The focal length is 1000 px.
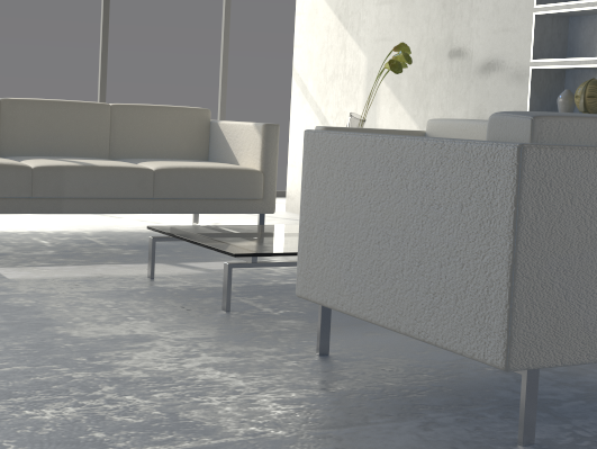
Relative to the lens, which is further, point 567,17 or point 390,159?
point 567,17

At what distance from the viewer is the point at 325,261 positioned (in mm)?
2497

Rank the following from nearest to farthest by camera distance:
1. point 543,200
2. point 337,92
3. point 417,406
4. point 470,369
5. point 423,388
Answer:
point 543,200 < point 417,406 < point 423,388 < point 470,369 < point 337,92

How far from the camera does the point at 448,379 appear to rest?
2498mm

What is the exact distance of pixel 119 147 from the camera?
506cm

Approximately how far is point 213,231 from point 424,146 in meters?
1.65

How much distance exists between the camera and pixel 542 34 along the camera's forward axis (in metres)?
4.72

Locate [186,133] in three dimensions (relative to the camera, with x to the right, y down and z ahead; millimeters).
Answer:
(-595, -482, 5237)

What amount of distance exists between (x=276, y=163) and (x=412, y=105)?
1031 mm

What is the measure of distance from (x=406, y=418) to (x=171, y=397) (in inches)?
20.0

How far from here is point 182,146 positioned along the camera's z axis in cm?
524

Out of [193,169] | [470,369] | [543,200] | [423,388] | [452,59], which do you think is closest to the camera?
[543,200]

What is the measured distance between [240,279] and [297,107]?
9.56 ft

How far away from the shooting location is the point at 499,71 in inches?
193

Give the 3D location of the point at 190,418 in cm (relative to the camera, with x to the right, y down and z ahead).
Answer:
(-22, 39, 205)

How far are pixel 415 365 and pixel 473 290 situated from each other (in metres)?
0.64

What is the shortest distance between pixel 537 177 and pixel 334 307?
71 centimetres

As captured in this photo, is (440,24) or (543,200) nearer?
(543,200)

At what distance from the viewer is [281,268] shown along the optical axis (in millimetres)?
4147

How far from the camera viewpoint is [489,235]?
199 centimetres

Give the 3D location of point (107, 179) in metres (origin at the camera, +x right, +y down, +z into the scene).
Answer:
(-0.85, -0.20, 4.41)

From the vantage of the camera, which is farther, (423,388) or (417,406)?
(423,388)

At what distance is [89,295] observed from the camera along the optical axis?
10.8 ft
